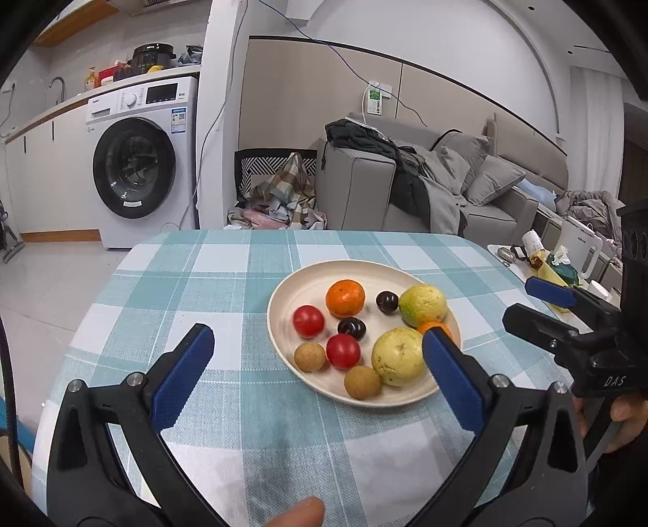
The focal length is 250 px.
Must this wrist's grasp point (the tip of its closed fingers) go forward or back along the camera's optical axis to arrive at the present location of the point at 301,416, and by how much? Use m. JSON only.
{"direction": "forward", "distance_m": 0.031}

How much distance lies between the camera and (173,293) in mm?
260

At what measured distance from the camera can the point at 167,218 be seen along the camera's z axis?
1.02m

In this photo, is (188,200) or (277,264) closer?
(277,264)

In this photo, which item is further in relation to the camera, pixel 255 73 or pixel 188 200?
pixel 255 73

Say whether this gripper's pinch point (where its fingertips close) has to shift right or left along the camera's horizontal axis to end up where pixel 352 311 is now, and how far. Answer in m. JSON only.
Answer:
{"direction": "right", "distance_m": 0.037}

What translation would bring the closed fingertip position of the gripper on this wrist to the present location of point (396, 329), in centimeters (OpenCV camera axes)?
(6.6, 2.7, 6.0)

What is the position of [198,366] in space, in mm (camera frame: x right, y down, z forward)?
(-50, 47, 88)

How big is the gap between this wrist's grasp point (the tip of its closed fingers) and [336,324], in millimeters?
125

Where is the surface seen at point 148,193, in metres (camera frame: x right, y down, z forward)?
(-0.758, -0.274, 0.915)

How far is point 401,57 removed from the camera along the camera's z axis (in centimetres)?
125.4

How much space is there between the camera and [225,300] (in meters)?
0.26

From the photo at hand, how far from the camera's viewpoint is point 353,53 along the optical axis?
3.983 ft

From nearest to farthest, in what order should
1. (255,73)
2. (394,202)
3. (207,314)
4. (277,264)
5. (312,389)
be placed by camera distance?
(312,389)
(207,314)
(277,264)
(394,202)
(255,73)

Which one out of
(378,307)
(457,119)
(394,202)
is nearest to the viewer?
(378,307)

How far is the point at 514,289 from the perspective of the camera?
34.0 centimetres

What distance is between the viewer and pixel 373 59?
1246mm

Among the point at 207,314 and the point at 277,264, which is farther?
the point at 277,264

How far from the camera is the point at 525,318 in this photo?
105 millimetres

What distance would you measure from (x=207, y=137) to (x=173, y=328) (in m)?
0.97

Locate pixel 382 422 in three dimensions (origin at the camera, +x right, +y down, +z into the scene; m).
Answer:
(0.052, 0.134, 0.160)

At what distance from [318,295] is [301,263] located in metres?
0.08

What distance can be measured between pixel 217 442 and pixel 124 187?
1.25m

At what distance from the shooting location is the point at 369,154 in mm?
907

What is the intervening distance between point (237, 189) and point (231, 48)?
0.92 metres

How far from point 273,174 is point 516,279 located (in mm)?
1389

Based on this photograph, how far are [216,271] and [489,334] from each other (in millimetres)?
365
